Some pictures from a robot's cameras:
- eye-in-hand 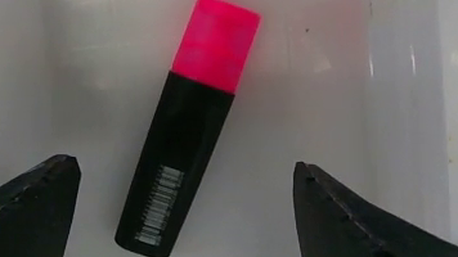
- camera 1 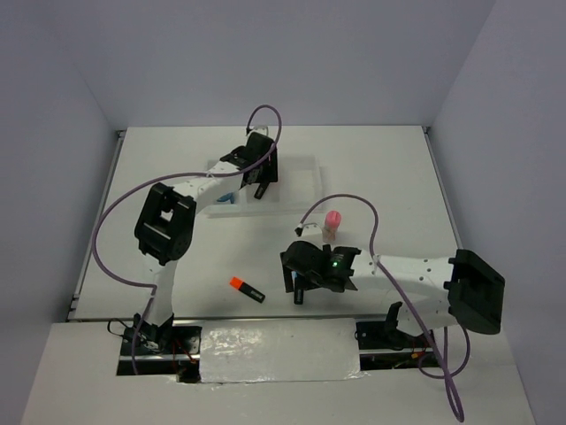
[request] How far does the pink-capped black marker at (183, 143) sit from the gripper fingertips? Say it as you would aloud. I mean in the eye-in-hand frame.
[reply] forty-four millimetres
